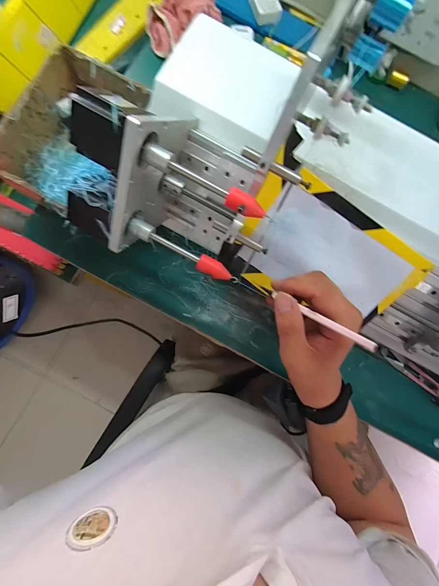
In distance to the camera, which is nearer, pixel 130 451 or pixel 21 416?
pixel 130 451

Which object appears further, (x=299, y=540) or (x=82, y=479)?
(x=82, y=479)

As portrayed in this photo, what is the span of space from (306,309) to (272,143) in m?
0.153

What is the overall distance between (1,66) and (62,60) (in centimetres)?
23.5

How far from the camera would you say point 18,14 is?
515 millimetres

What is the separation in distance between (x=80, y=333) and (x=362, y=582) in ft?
3.740

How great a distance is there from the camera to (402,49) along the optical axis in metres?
0.454

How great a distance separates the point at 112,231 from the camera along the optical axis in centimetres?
29.8

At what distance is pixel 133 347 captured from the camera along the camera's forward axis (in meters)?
1.112

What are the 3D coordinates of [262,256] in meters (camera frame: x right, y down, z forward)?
(0.055, -0.046, 0.348)

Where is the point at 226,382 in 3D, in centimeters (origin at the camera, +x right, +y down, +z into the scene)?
(1.6, 18.5, 55.6)

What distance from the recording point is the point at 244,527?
0.225 meters

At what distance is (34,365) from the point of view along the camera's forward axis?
116.0 centimetres

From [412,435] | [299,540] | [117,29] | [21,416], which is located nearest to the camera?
[299,540]

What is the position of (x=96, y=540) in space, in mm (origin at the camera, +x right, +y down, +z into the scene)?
(-88, 177, 192)

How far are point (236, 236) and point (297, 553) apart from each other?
289 millimetres

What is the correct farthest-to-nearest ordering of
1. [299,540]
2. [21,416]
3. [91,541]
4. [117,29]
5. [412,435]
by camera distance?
1. [21,416]
2. [117,29]
3. [412,435]
4. [299,540]
5. [91,541]

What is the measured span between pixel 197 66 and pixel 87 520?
0.491 metres

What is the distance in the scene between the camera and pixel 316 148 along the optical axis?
12.84 inches

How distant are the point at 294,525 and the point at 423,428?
329 mm

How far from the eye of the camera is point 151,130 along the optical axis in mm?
258

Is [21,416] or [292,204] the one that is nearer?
[292,204]

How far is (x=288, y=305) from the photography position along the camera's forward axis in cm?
25.6
